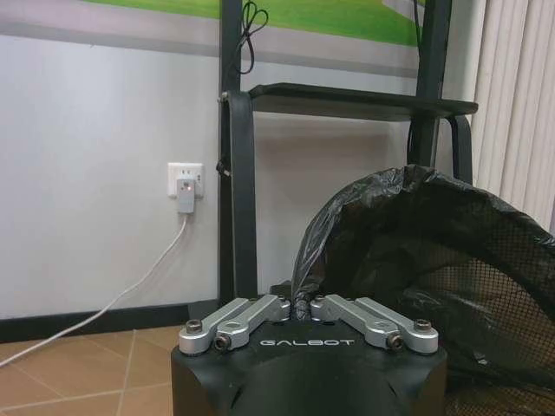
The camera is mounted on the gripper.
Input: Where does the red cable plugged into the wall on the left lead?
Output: The cable is white, not red; it runs down and off to the left.
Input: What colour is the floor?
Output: Brownish orange
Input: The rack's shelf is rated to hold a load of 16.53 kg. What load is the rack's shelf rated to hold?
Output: The shelf is rated to hold 16.53 kg.
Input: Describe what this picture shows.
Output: A gripper with metal linkages is at the bottom of the view, close to a mesh bin lined with a plastic bag. Behind them is a dark rack with a shelf, standing against a pale wall with a band of green near the top. On the left, a cable runs from a plug in the wall down across the tiled floor.
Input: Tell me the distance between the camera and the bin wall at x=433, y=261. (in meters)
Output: about 0.270 meters
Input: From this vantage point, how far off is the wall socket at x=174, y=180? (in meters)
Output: about 0.839 meters
